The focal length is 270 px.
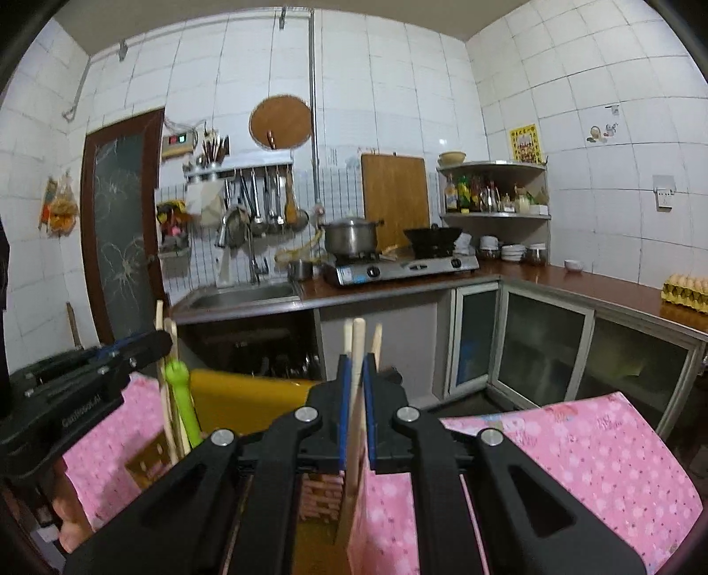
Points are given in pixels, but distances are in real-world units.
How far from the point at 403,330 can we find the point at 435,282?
25.1 cm

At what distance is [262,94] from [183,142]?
528 millimetres

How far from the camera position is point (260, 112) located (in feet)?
4.051

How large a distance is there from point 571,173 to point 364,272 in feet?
4.569

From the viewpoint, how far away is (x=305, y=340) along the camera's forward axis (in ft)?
3.578

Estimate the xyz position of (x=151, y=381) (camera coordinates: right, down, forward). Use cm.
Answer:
(-40.3, 18.1, 40.7)

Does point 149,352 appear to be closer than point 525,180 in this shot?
Yes

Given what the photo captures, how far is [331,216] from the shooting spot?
1.495 meters

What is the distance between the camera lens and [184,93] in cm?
106.7

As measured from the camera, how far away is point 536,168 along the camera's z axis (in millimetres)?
1290

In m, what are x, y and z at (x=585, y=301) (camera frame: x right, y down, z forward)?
(0.868, 0.040, 0.749)

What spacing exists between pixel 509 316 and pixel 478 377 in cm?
38.9

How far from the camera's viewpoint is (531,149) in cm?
135.6

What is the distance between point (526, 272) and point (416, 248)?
611 millimetres

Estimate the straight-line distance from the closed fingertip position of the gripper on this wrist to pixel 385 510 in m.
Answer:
0.191

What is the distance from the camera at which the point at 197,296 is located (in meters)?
1.147

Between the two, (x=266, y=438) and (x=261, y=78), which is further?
(x=261, y=78)

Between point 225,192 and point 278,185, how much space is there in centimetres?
28.6

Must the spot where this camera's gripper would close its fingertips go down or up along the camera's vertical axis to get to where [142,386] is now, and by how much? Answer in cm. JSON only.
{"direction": "down", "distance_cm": 14.8}

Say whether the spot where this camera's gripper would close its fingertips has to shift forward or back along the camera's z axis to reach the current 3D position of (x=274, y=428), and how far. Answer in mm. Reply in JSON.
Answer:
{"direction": "back", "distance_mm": 56}

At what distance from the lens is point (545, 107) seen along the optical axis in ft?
3.652

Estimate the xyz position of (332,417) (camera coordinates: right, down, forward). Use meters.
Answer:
(-0.007, 0.041, 0.081)

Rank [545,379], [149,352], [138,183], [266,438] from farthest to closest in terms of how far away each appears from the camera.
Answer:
[138,183], [545,379], [149,352], [266,438]

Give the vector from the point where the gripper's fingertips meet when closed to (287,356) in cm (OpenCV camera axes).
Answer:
(-35.7, 31.7, 127.3)

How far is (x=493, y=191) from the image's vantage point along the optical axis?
4.686 feet

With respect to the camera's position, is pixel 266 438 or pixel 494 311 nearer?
pixel 266 438

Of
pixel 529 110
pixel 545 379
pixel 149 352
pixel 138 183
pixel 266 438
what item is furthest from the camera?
pixel 529 110
